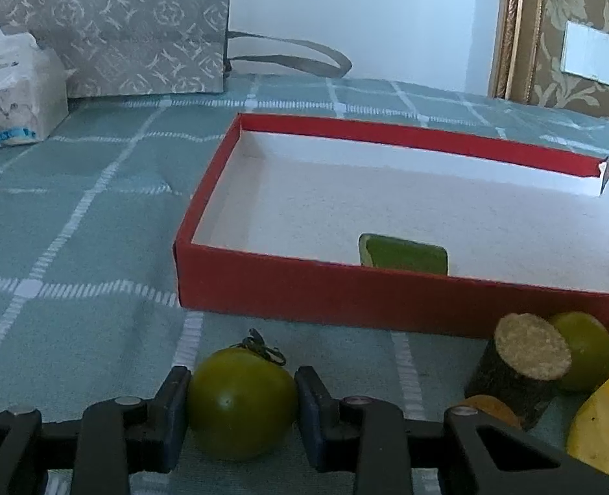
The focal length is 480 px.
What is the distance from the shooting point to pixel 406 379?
19.0cm

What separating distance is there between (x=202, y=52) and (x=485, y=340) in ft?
1.36

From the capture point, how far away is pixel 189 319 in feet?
0.68

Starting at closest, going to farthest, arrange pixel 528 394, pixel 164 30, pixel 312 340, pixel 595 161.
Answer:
pixel 528 394 < pixel 312 340 < pixel 595 161 < pixel 164 30

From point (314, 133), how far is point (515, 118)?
1.145 feet

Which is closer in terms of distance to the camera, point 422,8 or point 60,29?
point 60,29

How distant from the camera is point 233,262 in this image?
19.5 cm

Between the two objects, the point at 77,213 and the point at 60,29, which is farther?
the point at 60,29

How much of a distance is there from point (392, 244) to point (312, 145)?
0.17 metres

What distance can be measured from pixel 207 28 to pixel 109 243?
0.32 metres

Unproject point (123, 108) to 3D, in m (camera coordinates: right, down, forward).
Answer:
(-0.184, -0.146, 0.465)

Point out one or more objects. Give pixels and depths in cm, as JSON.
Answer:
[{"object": "red box", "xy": [441, 294], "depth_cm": 19.7}, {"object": "green tomato", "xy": [242, 401], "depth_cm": 12.7}]

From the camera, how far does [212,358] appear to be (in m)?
0.14

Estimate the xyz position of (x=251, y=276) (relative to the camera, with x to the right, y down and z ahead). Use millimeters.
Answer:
(-22, 12, 198)

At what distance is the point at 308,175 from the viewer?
1.112 feet

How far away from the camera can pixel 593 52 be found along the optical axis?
694 mm

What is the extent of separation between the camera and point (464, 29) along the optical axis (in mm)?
763

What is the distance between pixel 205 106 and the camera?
47.5 cm
